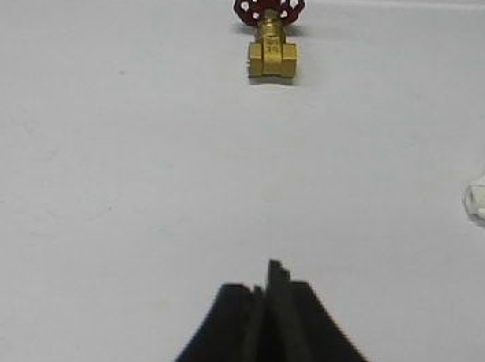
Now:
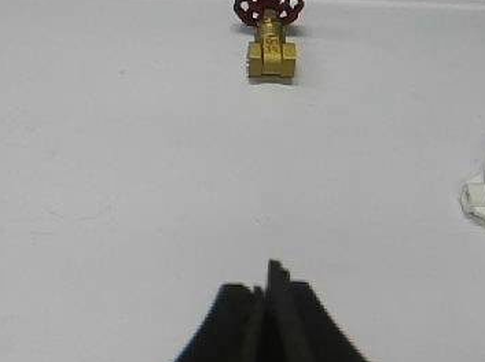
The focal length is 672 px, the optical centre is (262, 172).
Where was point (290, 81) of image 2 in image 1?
[291, 81]
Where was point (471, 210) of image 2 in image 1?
[476, 212]
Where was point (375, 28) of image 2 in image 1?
[377, 28]
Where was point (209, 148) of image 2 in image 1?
[210, 149]
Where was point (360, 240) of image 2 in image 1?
[363, 241]
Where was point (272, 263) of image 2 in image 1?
[272, 263]
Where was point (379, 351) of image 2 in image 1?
[383, 353]
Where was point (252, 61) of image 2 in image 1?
[252, 61]
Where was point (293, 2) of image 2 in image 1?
[293, 2]
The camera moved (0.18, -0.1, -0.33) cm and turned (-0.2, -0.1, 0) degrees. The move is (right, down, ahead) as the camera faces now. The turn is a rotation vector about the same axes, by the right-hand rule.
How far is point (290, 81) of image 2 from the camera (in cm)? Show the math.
In image 1: (291, 81)
Lens distortion: small
With the camera's turn undone = (291, 81) rotated by (0.2, 0.1, 0) degrees = (292, 79)
Parallax in x = 292 − 290 = 2 px, too small to triangulate
Estimated depth ≈ 49.4 cm
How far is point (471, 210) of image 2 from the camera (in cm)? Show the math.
In image 1: (476, 212)
Lens distortion: small
With the camera's turn undone = (476, 212) rotated by (0.2, 0.1, 0) degrees = (477, 210)
Parallax in x = 477 − 471 = 6 px, too small to triangulate
Estimated depth ≈ 41.2 cm
